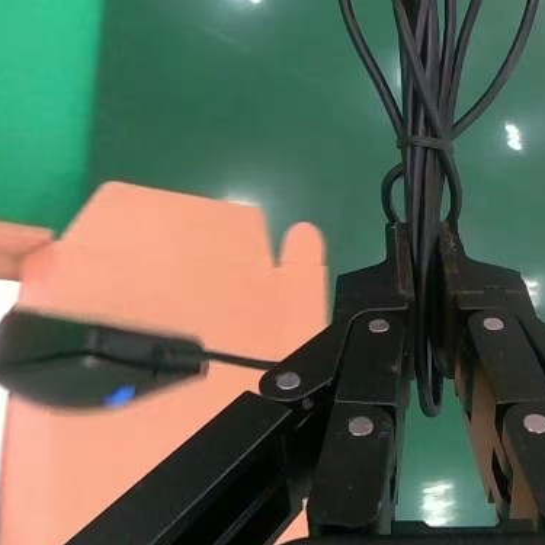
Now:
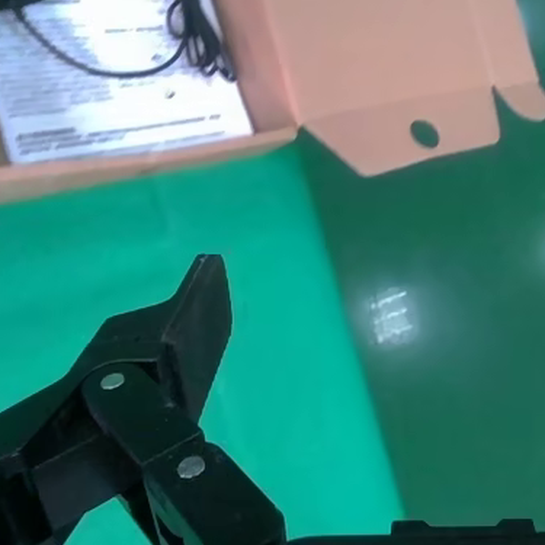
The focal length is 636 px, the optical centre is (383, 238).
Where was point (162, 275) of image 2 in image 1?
out of view
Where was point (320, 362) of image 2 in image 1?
out of view
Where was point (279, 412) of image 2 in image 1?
out of view
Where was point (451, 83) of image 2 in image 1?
hidden
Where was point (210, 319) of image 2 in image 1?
on the gripper
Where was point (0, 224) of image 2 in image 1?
out of view
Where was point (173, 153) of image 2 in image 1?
out of view
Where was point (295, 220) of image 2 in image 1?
out of view
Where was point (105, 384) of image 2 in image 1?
on the gripper
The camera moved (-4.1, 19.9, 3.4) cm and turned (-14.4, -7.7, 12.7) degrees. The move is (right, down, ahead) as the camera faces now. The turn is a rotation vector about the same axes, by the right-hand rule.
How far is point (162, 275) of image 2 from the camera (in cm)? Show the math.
Same point in image 1: out of view, so can't triangulate
Depth by eye ≈ 38.0 cm
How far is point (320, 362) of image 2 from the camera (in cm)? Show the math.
Same point in image 1: out of view, so can't triangulate
Depth by eye ≈ 43.7 cm
